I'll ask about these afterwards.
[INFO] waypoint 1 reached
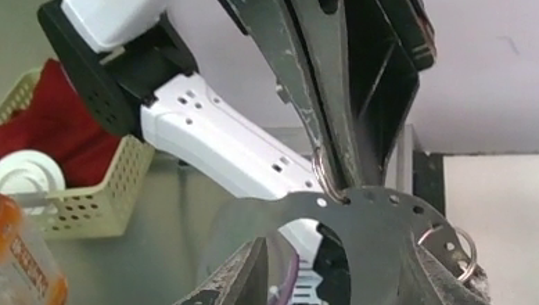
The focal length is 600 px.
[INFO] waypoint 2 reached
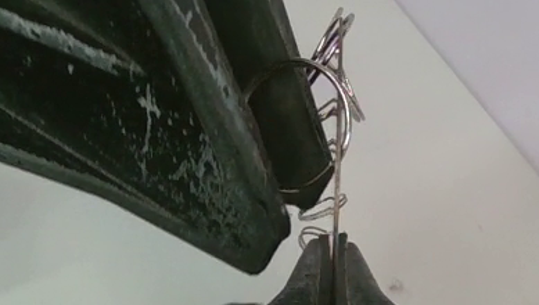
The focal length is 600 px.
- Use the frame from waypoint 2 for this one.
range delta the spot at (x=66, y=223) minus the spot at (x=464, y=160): -25.5 centimetres
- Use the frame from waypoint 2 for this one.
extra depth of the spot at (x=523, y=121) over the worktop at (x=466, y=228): 12.4 centimetres
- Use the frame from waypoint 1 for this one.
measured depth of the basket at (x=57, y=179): 73.7 centimetres
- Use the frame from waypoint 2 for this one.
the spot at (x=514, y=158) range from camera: 80.2 centimetres
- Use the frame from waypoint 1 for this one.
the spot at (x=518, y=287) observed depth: 55.9 centimetres
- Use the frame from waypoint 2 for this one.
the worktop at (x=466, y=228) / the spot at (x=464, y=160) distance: 11.0 centimetres
